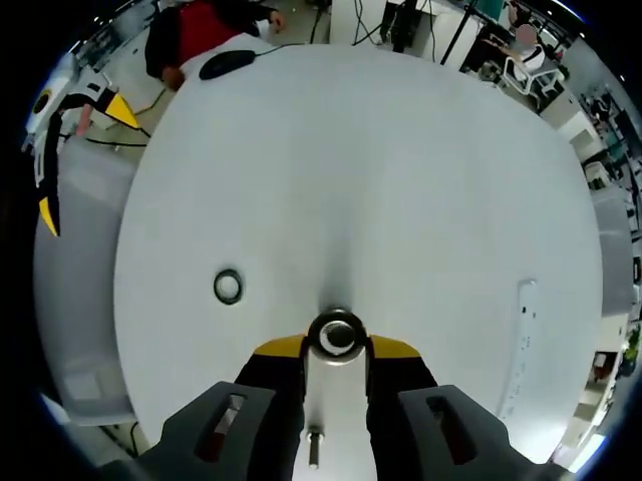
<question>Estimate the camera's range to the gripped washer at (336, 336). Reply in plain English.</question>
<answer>4.9 inches.</answer>
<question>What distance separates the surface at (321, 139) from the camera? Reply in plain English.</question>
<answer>Somewhere near 8.8 inches.</answer>
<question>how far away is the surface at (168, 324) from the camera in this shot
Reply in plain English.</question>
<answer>7.0 inches.</answer>
